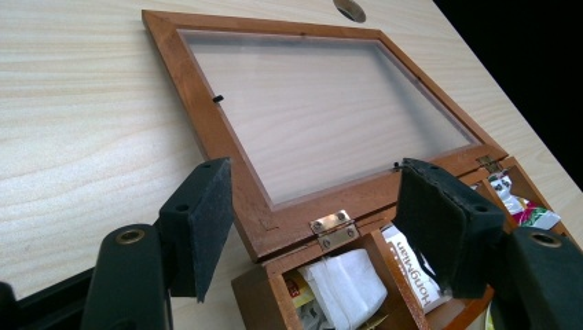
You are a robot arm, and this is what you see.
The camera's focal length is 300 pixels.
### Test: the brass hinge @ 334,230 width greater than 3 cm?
no

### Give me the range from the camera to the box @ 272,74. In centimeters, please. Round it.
The depth is 25 cm.

